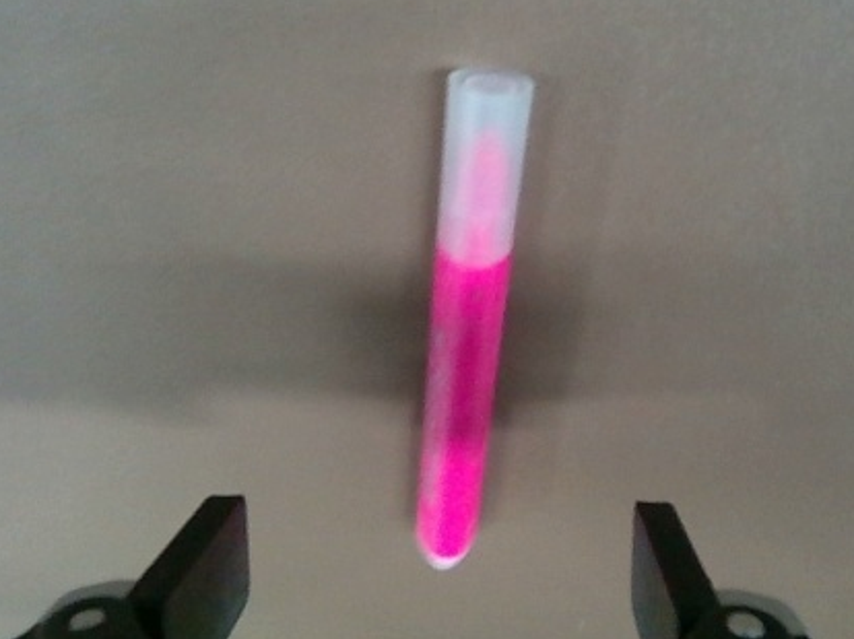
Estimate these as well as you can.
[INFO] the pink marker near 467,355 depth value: 6.9 in
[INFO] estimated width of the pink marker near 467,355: 0.6 in
